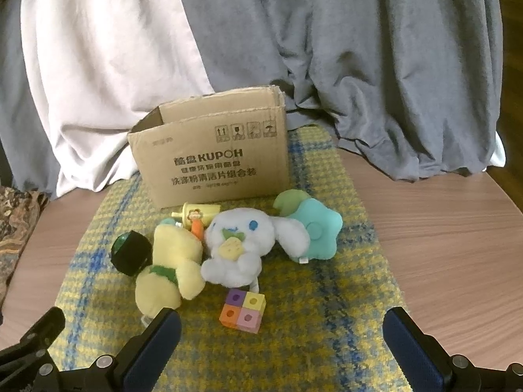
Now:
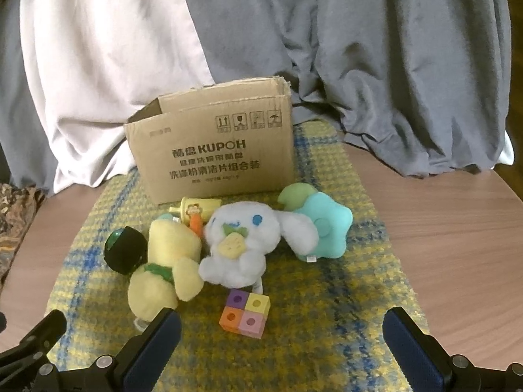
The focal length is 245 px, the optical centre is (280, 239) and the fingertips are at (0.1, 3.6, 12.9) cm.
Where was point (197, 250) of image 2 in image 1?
[199, 253]
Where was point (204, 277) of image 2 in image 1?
[205, 277]
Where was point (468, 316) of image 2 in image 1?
[455, 312]
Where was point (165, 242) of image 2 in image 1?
[169, 246]
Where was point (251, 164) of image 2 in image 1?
[248, 171]
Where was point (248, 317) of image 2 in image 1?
[246, 313]
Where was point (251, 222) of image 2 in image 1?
[247, 227]
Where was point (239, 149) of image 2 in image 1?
[237, 157]
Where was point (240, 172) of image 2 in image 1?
[238, 179]
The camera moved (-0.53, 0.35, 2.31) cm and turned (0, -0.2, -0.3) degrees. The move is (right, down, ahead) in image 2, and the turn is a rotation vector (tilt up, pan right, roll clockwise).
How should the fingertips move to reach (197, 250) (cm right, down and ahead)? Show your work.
In image 1: (199, 253)
Lens distortion: small
With the camera's turn undone = (199, 253) rotated by (0, 0.2, 0.3) degrees = (200, 253)
Parallax in x = 200 - 197 = 3 px, too small to triangulate
Estimated depth ≈ 25.3 cm
Right of the camera ≈ -8.9 cm
Down from the camera ≈ 1.2 cm
From the fingertips = (right, down, depth) - fingertips = (-8.9, 1.2, 25.3) - (0.1, 3.6, 12.9) = (-9.0, -2.4, 12.4) cm
Would the fingertips close on that exact spot? no
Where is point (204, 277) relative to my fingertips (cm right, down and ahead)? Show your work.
In image 1: (205, 277)
Lens distortion: small
With the camera's turn undone = (205, 277) rotated by (0, 0.2, 0.3) degrees = (206, 277)
Parallax in x = 206 - 204 = 2 px, too small to triangulate
Estimated depth ≈ 21.7 cm
Right of the camera ≈ -7.1 cm
Down from the camera ≈ 3.5 cm
From the fingertips = (right, down, depth) - fingertips = (-7.1, 3.5, 21.7) - (0.1, 3.6, 12.9) = (-7.2, -0.1, 8.8) cm
Would the fingertips close on that exact spot? no
